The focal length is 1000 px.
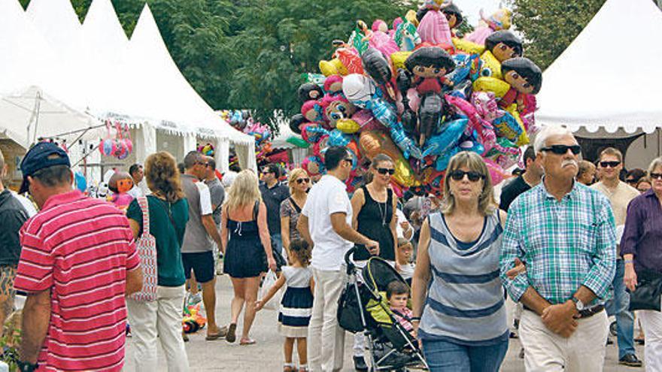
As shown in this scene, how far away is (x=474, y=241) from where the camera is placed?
5586 mm

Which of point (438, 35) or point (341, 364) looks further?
point (438, 35)

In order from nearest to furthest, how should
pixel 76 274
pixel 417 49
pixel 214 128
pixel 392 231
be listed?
1. pixel 76 274
2. pixel 392 231
3. pixel 417 49
4. pixel 214 128

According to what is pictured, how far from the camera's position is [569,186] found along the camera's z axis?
5.48m

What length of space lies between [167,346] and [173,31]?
3332 cm

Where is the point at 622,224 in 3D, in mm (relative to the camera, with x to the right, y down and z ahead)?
(3020, 397, 10383)

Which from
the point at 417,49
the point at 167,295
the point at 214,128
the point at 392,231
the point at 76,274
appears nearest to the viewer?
the point at 76,274

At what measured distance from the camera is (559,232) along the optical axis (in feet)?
17.6

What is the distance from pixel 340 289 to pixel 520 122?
444 cm

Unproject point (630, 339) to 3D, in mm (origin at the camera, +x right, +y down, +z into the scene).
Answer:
(3022, 1547, 10102)

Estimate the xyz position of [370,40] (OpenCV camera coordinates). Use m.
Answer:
(0.48, -1.76, 12.16)

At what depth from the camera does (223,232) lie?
37.2 ft

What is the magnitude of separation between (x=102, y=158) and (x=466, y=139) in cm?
1433

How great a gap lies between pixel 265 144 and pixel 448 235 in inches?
1120

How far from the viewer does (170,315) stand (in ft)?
25.4

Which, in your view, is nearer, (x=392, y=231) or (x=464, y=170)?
(x=464, y=170)

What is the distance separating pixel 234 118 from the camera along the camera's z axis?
105 feet

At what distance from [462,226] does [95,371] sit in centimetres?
214

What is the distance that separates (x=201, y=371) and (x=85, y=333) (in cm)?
472

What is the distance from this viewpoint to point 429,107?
1120cm

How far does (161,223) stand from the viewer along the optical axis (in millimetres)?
7715

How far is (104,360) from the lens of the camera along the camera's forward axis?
5016mm
